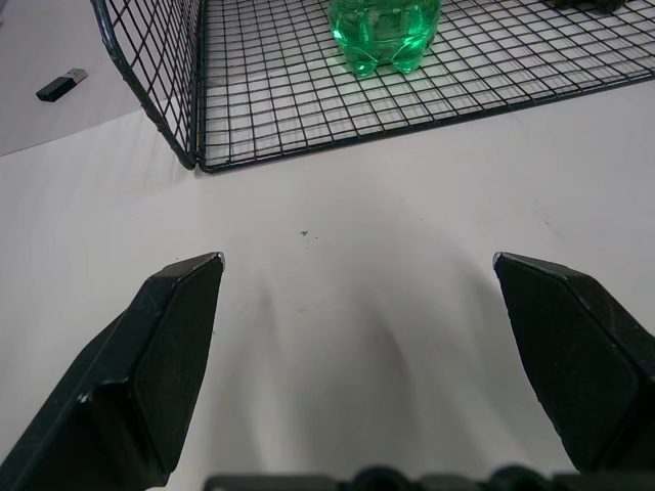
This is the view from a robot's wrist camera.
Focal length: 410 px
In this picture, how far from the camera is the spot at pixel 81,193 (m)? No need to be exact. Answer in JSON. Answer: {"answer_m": 0.22}
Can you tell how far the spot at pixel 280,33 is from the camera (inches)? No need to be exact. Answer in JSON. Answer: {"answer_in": 12}
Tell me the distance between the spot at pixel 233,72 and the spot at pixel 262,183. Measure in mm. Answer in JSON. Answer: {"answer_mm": 120}
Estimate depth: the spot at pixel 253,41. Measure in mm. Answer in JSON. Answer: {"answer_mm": 299}
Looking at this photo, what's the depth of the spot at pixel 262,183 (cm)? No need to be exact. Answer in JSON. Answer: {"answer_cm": 20}
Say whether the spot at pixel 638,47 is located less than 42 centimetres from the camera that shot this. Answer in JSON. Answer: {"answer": true}
